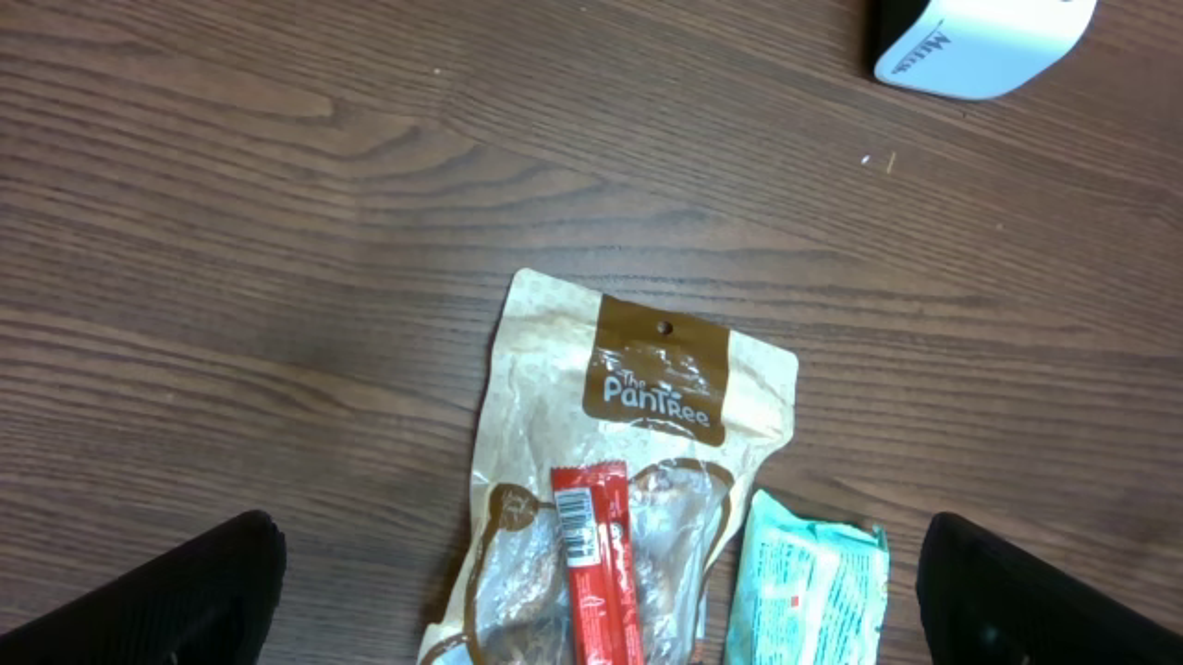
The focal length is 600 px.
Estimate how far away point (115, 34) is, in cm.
25.2
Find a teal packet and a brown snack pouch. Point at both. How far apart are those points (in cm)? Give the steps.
Teal packet: pixel (810, 590), depth ≈ 28.8 cm
Brown snack pouch: pixel (631, 385), depth ≈ 27.3 cm
Difference in the image plane ≈ 13.3 cm
Depth difference = 28.8 − 27.3 = 1.5 cm
Distance = √(difference in the image plane² + depth difference²) = √(13.3² + 1.5²) = 13.4 cm
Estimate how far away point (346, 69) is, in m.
0.273
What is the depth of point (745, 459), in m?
0.287
